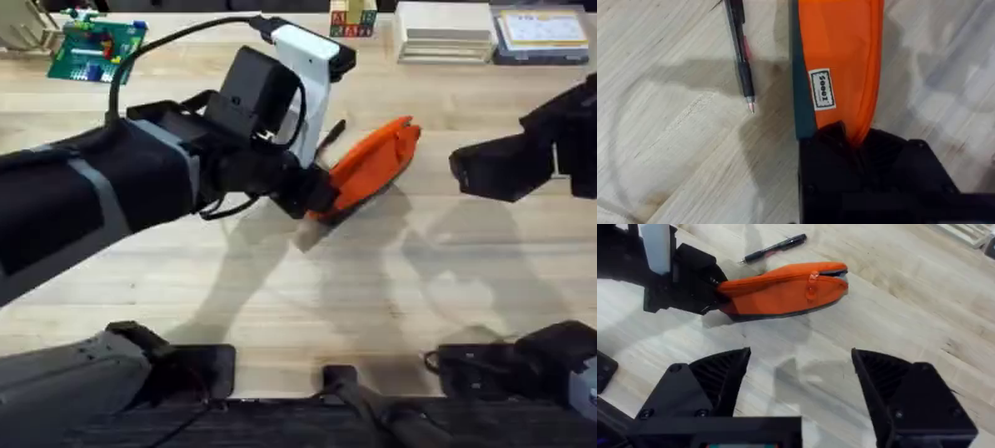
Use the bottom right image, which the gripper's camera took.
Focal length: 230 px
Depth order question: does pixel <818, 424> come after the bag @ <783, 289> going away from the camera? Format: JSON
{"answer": true}

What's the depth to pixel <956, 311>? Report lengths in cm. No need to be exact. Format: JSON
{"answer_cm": 43}

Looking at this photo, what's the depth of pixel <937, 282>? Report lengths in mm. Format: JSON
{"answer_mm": 438}

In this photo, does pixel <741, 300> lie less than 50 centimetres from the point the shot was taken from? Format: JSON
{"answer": true}

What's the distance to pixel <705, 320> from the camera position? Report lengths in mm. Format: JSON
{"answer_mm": 441}

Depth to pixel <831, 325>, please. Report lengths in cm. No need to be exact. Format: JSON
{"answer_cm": 44}

